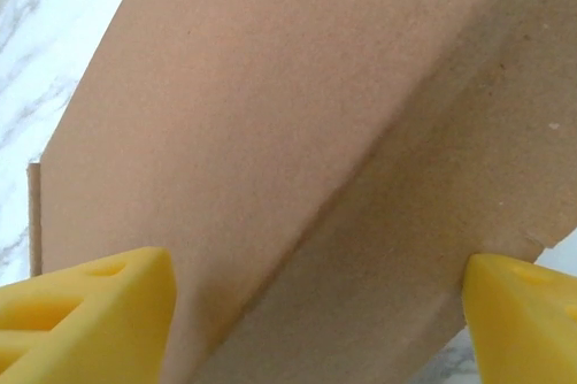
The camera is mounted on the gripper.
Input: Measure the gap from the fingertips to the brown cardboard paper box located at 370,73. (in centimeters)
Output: Approx. 4.5cm.
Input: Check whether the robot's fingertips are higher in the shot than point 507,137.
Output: No.
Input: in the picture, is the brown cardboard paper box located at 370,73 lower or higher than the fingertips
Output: Higher.
